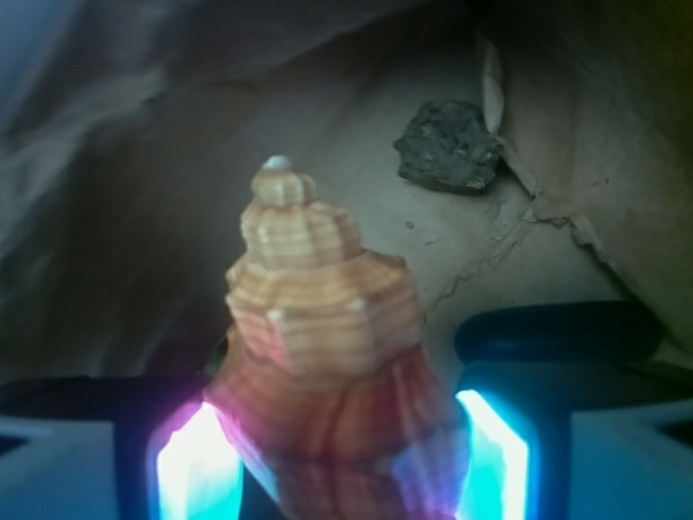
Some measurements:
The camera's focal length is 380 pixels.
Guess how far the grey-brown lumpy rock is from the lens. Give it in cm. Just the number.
13
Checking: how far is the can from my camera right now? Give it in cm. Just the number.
No can in view
